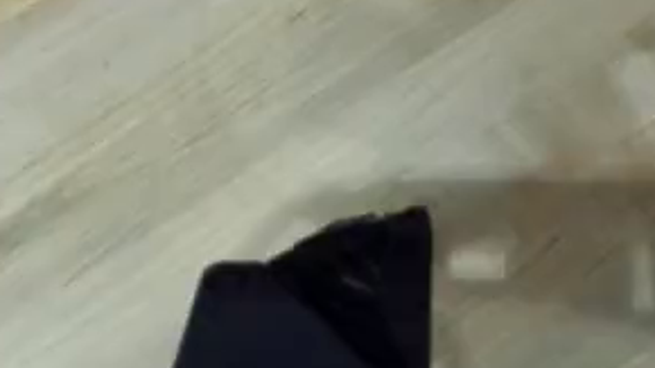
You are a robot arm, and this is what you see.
Using depth, how far is the point at (x=28, y=339) from the point at (x=283, y=215)? Tell me briefly. Answer: It's about 14.1 cm.
Is the separation between the point at (x=7, y=129) and the camera under 20 cm? (yes/no) Answer: no
Camera-to-point at (x=53, y=199) range? Tell me briefly. Answer: Depth: 44.2 cm.
how about the point at (x=143, y=333), is it farther than 88 cm from the camera
(yes/no) Answer: no
What's the range from the camera to the point at (x=236, y=16)? Tell me briefly. Answer: Depth: 43.8 cm.
Where along the depth axis is the point at (x=46, y=269), counting from the camera? Tell me briefly. Answer: I'd say 43.8 cm.
